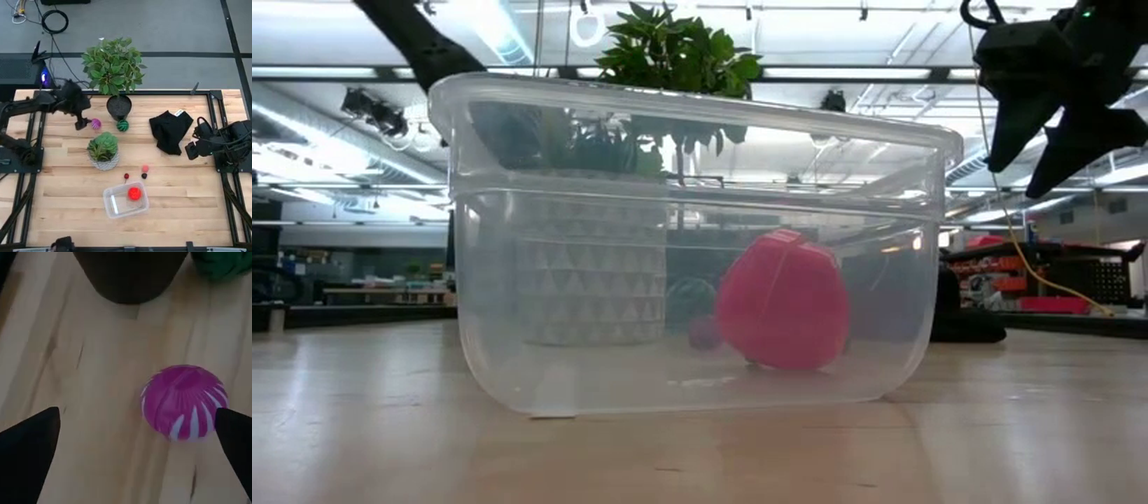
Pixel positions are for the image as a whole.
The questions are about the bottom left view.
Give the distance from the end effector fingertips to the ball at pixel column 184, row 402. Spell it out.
four centimetres
